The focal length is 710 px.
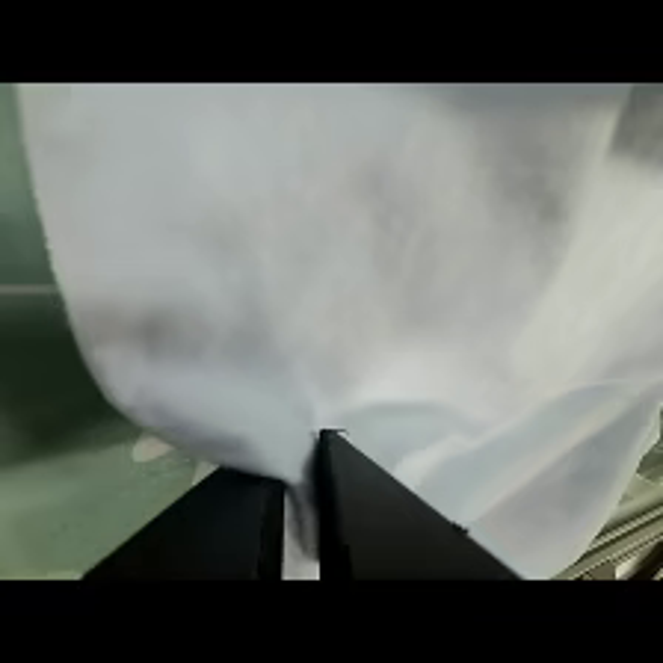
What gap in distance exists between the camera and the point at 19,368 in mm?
122

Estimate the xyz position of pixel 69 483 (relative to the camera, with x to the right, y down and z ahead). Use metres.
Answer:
(-0.049, 0.029, 0.145)

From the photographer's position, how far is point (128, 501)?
0.518 ft

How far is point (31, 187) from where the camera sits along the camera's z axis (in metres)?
0.105

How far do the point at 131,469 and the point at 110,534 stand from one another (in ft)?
0.068

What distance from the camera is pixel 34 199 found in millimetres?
106

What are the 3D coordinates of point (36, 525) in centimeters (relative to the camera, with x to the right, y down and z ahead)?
(-5.7, 3.8, 14.8)

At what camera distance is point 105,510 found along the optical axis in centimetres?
15.6

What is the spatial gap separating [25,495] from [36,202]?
0.064m

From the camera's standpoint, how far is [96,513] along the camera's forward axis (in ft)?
0.508

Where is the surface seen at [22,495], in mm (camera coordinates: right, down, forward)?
(-57, 30, 141)

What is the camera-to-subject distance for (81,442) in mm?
140

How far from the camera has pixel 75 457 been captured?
142 mm

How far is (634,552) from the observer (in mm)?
474

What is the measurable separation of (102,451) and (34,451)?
14 mm
